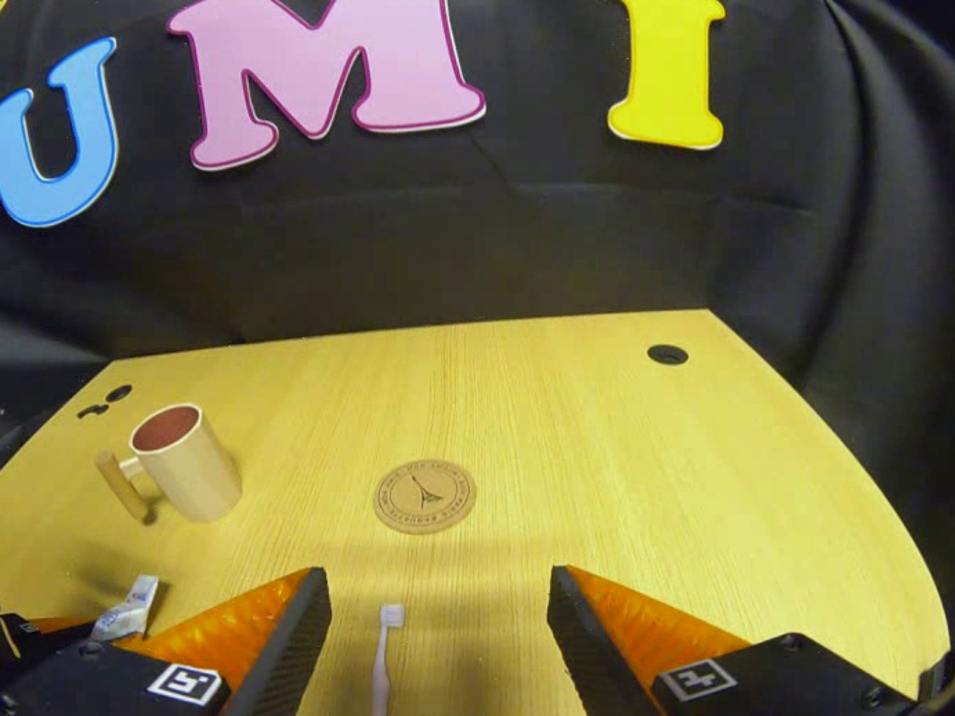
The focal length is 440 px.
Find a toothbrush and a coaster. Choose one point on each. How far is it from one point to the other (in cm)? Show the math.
Toothbrush: pixel (377, 702), depth ≈ 20.6 cm
Coaster: pixel (424, 496), depth ≈ 36.5 cm
Offset across the image ≈ 11.9 cm
Depth offset = 36.5 - 20.6 = 15.9 cm
Total distance = √(offset across the image² + depth offset²) = √(11.9² + 15.9²) = 19.9 cm
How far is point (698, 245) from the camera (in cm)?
49.8
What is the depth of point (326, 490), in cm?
38.4
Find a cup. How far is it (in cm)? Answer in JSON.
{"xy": [184, 465], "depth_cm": 32.6}
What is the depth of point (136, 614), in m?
0.24
